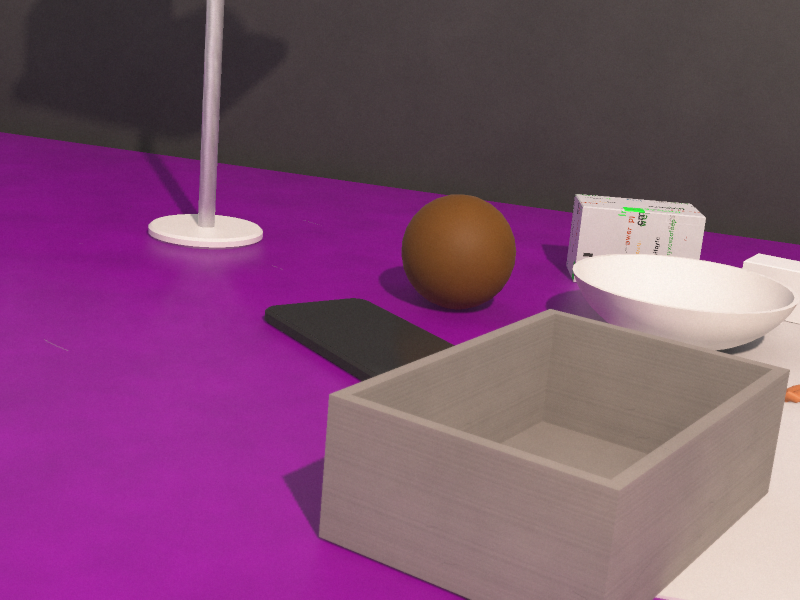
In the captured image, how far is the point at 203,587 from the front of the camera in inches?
16.49

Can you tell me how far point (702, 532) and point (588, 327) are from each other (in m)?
0.127

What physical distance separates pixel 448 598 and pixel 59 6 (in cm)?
100.6

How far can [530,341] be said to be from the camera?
1.831ft

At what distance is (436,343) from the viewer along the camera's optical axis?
0.680 m

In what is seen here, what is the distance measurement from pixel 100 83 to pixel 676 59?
1.929 ft

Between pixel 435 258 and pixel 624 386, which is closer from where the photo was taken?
pixel 624 386

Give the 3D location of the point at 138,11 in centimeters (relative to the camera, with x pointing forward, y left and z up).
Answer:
(124.1, 26.6, 29.3)

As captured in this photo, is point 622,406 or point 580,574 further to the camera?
point 622,406

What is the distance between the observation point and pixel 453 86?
3.808 feet

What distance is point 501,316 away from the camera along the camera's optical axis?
2.536 ft

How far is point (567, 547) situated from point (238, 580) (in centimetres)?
11.5

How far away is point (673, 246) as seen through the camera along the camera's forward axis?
863mm

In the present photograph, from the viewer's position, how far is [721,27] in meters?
1.075

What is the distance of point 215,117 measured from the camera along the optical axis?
2.909 feet

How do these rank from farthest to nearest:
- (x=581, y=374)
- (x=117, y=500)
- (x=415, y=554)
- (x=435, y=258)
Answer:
1. (x=435, y=258)
2. (x=581, y=374)
3. (x=117, y=500)
4. (x=415, y=554)

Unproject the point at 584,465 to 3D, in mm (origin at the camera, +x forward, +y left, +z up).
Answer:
(540, -81, -73)
